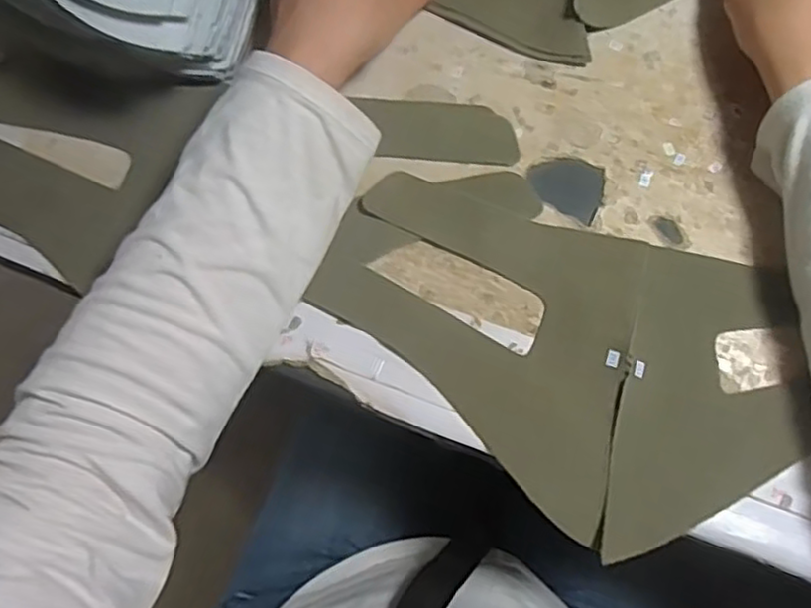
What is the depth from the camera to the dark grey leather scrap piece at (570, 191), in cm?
36.5
